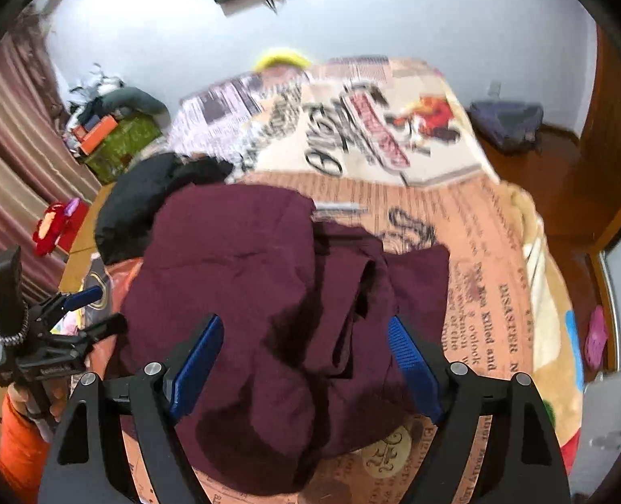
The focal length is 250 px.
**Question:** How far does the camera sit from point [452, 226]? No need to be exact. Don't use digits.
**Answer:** two hundred forty-three millimetres

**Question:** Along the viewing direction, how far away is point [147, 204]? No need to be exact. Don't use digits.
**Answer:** three hundred sixteen millimetres

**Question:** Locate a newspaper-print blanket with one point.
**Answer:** [492, 309]

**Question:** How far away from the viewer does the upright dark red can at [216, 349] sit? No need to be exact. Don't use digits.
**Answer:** upright dark red can not visible

